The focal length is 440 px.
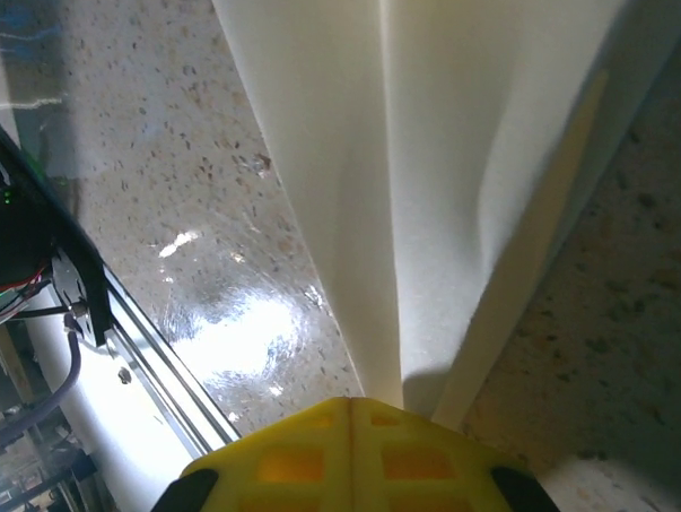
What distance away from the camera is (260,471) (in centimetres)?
7.0

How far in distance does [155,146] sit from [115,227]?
7.7 cm

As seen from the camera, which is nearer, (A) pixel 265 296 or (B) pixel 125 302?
(A) pixel 265 296

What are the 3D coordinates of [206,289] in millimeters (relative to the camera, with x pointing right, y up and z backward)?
(-48, -12, -159)

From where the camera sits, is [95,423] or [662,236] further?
[95,423]

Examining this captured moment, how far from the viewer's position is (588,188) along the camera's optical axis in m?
0.058

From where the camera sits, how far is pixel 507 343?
75mm

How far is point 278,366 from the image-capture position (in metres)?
0.138

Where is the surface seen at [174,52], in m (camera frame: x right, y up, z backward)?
(-0.046, 0.056, -0.122)

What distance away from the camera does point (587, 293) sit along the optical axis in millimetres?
63

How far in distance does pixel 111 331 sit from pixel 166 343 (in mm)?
97

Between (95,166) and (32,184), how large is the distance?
14.4 cm

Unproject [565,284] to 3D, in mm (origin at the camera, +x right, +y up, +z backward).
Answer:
(33, -4, -65)

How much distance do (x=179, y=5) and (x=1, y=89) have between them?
25.4 centimetres

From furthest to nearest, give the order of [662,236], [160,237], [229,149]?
[160,237], [229,149], [662,236]

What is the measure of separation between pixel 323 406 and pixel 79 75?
0.172 m

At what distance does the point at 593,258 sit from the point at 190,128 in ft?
0.363

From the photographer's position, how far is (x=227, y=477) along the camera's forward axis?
6.2 centimetres

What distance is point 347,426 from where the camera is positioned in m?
0.076

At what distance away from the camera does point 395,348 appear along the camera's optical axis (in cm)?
9.6

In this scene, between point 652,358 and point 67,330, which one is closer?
point 652,358

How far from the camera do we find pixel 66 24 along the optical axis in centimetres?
17.2

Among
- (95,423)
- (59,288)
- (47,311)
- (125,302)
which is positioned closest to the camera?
(125,302)
